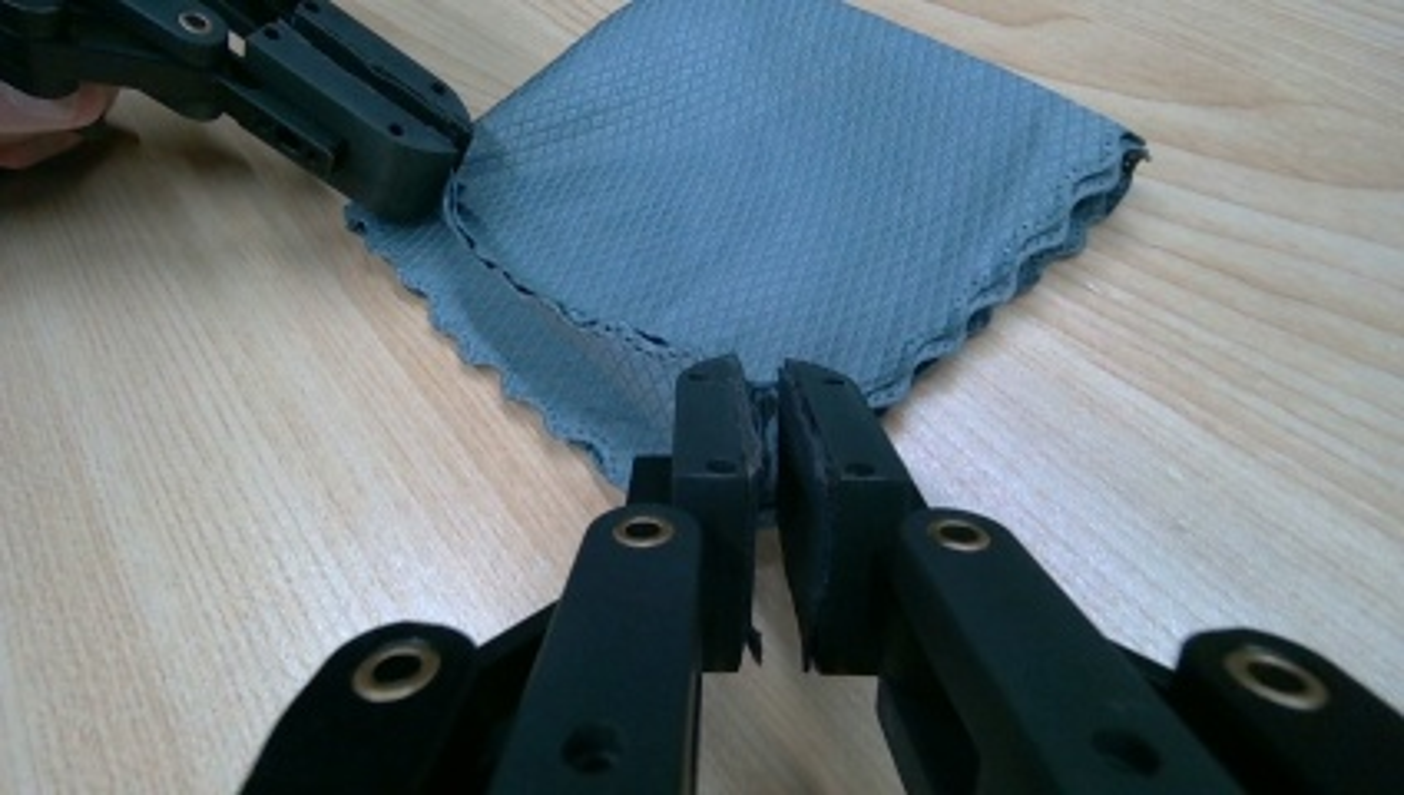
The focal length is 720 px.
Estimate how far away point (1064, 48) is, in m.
0.170
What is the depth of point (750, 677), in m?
0.104
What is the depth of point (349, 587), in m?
0.121
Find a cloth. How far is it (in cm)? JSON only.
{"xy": [773, 187], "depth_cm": 14.5}
